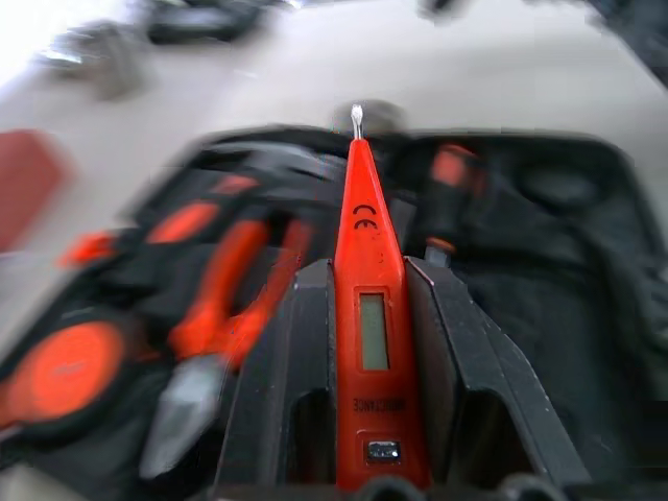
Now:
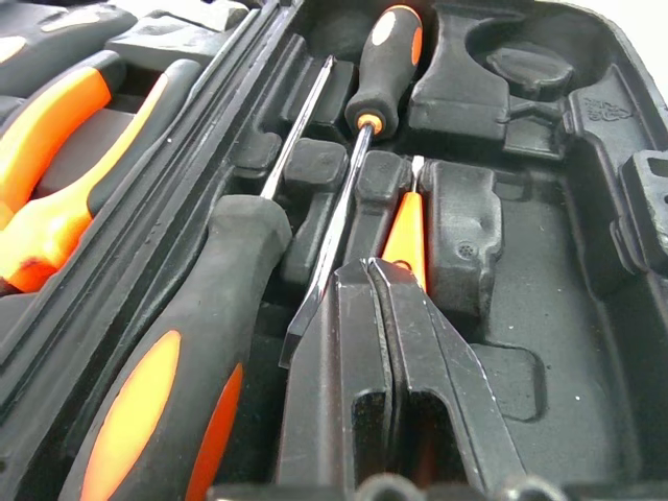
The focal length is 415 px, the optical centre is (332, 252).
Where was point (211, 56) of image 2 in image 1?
[328, 203]
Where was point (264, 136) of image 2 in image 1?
hidden
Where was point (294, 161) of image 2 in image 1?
hidden
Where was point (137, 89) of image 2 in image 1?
[280, 227]
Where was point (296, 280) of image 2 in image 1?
hidden
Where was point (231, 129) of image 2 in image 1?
hidden
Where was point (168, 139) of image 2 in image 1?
hidden
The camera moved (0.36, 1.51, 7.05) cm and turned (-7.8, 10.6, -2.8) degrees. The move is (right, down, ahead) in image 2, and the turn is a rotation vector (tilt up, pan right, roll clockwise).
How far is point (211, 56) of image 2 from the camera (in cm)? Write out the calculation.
Same point in image 1: (328, 203)
Lens distortion: small
With the camera's turn undone = (328, 203) rotated by (7.8, -10.6, 2.8) degrees = (253, 141)
Disparity in y = 141 - 56 = 85 px
Pixels from centre = 141 - 252 = -111 px
Depth = (focal length × move down - pixels from centre × move ahead) / disparity = (415 × 1.51 - (-111) × 7.05) / 85 = (626.65 - (-782.55)) / 85 = 1409.2 / 85 = 16.6 cm
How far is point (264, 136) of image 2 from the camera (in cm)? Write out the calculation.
Same point in image 1: hidden, so can't triangulate
Depth ≈ 13.7 cm
